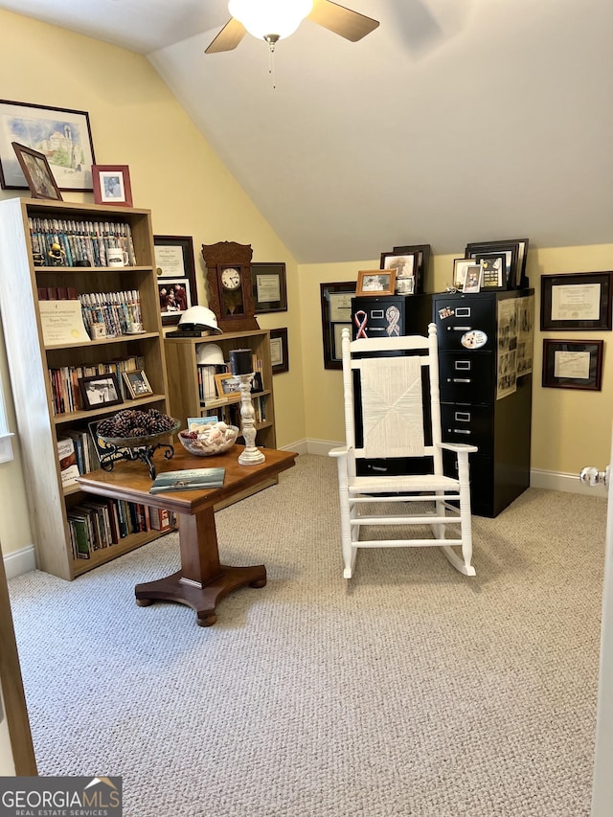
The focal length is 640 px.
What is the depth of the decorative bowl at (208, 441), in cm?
278.5
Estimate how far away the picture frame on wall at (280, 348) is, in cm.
475.0
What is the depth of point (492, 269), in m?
3.656
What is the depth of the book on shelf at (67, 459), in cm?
314.6
